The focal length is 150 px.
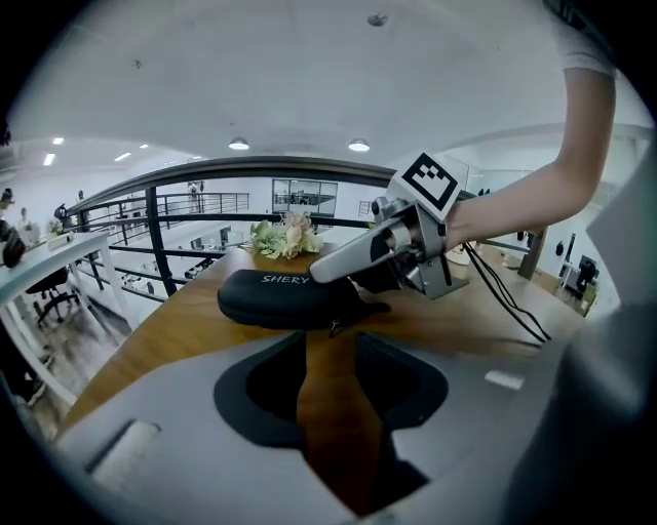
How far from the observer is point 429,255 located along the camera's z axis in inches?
5.20

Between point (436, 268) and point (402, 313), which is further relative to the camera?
point (402, 313)

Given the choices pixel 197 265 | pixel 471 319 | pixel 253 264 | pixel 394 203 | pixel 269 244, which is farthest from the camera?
pixel 197 265

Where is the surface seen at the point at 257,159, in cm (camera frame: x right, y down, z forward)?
(-27.1, -36.6, 47.1)

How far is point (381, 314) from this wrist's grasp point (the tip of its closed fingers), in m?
0.103

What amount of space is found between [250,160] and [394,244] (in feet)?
1.951

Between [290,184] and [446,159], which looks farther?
[290,184]

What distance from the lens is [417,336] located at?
0.158m

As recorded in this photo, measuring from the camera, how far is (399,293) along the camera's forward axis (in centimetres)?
24.5

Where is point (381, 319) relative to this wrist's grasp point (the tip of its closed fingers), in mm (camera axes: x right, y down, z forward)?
(54, 22, 74)

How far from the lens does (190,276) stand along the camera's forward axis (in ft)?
10.705

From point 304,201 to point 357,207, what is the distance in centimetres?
213.1

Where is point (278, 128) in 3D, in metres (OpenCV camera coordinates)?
(-1.471, -3.636, 3.387)

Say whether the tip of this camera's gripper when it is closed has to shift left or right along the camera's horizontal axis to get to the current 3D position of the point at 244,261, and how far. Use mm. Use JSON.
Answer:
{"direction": "left", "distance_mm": 190}

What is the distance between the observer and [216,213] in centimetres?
55.1

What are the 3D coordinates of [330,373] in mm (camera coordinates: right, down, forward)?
(-2, 98, 115)

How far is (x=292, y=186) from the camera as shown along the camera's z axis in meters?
5.711

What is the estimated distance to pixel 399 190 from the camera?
0.449 feet

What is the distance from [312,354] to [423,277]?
0.136 metres

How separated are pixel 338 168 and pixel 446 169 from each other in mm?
451

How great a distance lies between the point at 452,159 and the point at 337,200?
4114 millimetres

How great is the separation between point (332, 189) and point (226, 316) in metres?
6.344

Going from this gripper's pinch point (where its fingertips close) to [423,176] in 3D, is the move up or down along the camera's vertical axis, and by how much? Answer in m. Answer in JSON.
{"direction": "up", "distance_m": 0.134}

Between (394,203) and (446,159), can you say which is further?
(446,159)

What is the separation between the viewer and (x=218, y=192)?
3.978 metres

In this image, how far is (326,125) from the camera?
126.06 inches

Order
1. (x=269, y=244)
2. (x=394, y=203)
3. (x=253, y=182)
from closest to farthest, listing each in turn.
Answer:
1. (x=394, y=203)
2. (x=269, y=244)
3. (x=253, y=182)
